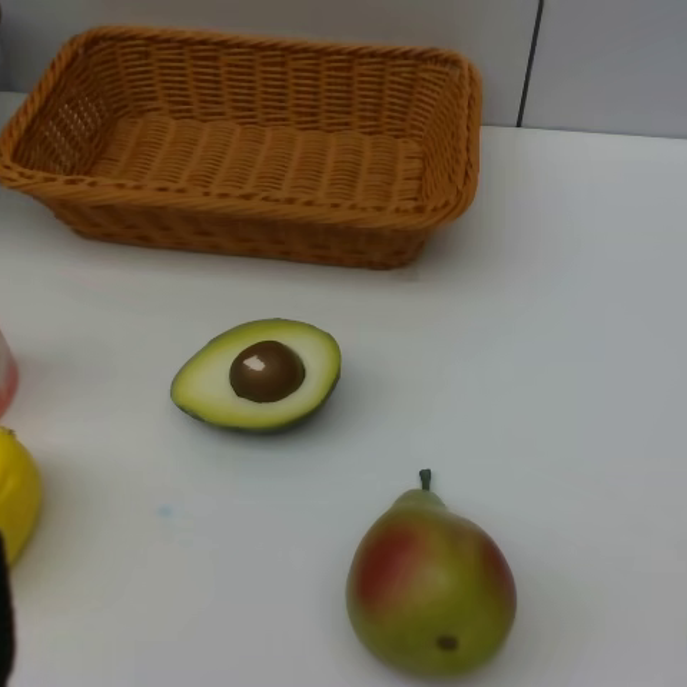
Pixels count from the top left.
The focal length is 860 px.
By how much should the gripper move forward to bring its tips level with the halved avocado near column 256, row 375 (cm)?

31 cm

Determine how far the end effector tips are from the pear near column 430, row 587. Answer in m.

0.24 m

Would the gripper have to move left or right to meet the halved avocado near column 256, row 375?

left

